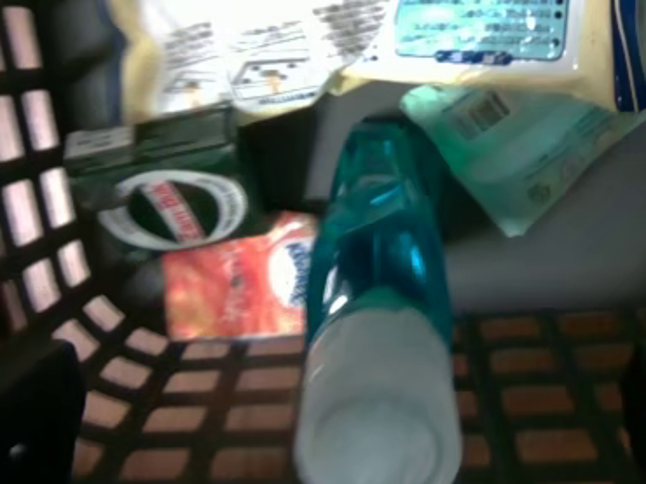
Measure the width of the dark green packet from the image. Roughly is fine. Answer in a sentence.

From the image, the width of the dark green packet is estimated at 6 centimeters.

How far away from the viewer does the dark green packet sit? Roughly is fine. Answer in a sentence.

The picture puts the dark green packet at a depth of 21 centimeters.

